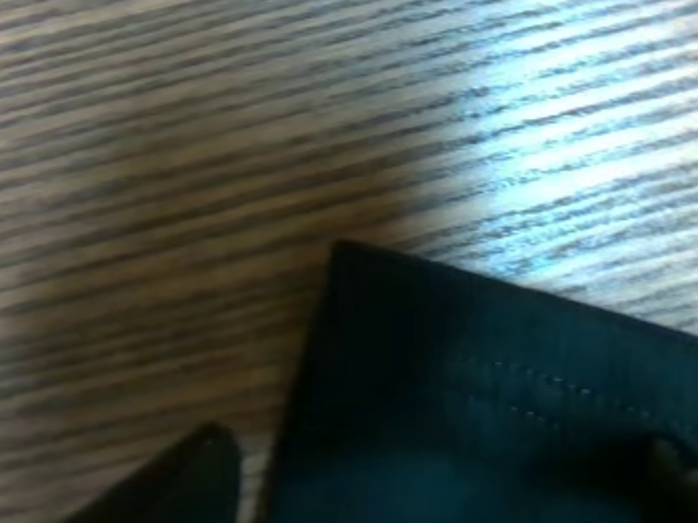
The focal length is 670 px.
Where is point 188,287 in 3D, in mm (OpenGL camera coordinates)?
(-25, -4, -113)

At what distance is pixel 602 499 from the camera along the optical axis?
11.2 centimetres

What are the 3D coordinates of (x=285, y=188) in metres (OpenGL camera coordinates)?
(-0.010, 0.012, -0.109)

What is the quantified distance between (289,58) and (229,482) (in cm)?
6.4

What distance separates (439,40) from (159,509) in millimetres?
76

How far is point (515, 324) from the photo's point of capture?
110mm

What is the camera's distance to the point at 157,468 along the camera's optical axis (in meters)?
0.08

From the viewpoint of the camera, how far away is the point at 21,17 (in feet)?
0.36

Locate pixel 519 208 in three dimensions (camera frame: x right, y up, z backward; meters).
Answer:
(0.028, 0.009, -0.107)

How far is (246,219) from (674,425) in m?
0.08

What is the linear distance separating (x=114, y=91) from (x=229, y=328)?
0.04 meters

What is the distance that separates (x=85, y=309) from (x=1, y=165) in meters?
0.03

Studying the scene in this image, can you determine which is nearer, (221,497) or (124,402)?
(221,497)

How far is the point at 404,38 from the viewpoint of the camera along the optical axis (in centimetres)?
10.5

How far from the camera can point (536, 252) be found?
0.355ft

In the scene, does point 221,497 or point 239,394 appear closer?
point 221,497

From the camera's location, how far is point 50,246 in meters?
0.11

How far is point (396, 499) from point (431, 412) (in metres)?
0.02

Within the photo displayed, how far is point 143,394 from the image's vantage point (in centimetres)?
11.6

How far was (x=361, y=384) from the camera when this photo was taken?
4.44 inches
